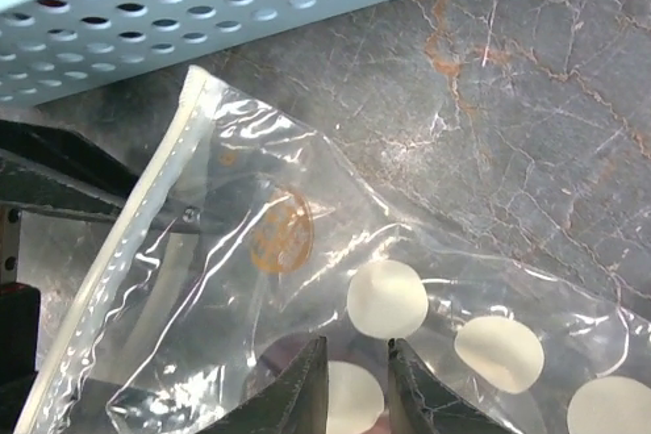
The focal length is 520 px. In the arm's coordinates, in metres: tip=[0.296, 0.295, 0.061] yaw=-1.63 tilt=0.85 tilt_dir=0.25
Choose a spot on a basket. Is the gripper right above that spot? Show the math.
Basket: pixel (57, 34)
Going straight down, the gripper lands at: (389, 325)
Offset right in the picture ≈ -0.104 m
Offset up in the picture ≈ 0.098 m
Picture right, in the arm's axes = (cos(yaw), sin(yaw)) = (cos(-1.63), sin(-1.63)) = (-0.059, -0.998)
Picture up, in the arm's axes = (-sin(yaw), cos(yaw)) = (0.998, -0.059)
Move = offset right × picture right + offset up × picture up = -0.104 × (-0.059, -0.998) + 0.098 × (0.998, -0.059) = (0.104, 0.098) m
Goal = tip + move = (0.296, 0.295) + (0.104, 0.098) = (0.400, 0.393) m
Length of the move = √(0.104² + 0.098²) = 0.143 m
Lined up (within 0.02 m)? 0.143 ≥ 0.02, so no
